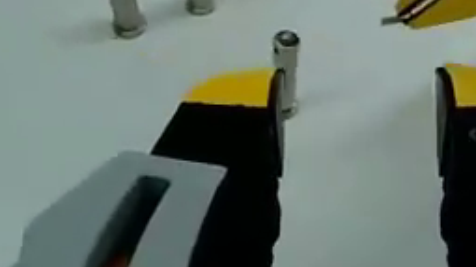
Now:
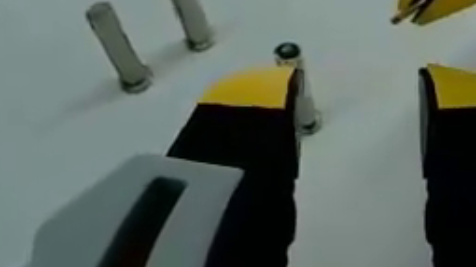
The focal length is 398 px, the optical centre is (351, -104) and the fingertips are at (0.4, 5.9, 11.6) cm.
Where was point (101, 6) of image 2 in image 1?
out of view
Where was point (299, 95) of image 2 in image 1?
[281, 89]
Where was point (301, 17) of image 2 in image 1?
[304, 7]
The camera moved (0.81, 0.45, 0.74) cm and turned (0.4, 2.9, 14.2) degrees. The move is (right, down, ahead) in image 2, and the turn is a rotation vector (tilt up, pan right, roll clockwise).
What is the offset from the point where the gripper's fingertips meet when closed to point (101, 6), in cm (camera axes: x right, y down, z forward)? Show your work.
Same point in image 1: out of view, so can't triangulate
Estimated depth: about 20.5 cm
Right of the camera: about -15.5 cm
Down from the camera: about 6.8 cm
From the fingertips = (right, down, depth) - fingertips = (-15.5, 6.8, 20.5) - (0.4, 5.9, 11.6) = (-15.9, 0.9, 8.9) cm
If I closed now, would that point be between the fingertips? no
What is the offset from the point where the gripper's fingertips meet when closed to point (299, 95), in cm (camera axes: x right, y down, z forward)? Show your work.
Same point in image 1: (281, 89)
Lens distortion: too large to triangulate
Estimated depth: about 20.3 cm
Right of the camera: about -2.9 cm
Down from the camera: about 11.2 cm
From the fingertips = (right, down, depth) - fingertips = (-2.9, 11.2, 20.3) - (0.4, 5.9, 11.6) = (-3.3, 5.3, 8.7) cm
If I closed now, would that point be between the fingertips? no
